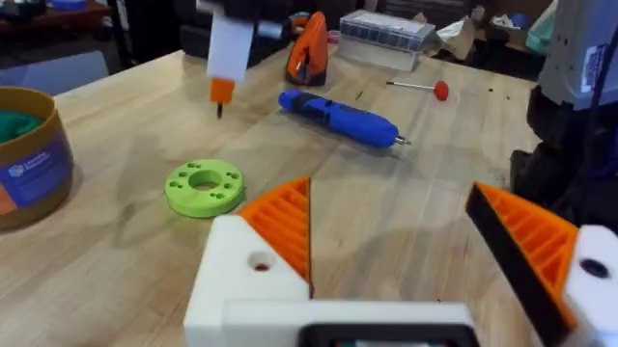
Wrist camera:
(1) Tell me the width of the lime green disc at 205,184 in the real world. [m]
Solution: 0.085 m
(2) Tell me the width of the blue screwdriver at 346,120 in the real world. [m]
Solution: 0.041 m
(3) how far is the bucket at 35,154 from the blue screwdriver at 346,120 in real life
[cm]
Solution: 37.7 cm
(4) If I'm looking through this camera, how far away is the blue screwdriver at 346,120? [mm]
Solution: 529 mm
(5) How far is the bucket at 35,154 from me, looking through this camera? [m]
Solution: 0.327 m
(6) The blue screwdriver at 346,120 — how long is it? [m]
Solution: 0.222 m
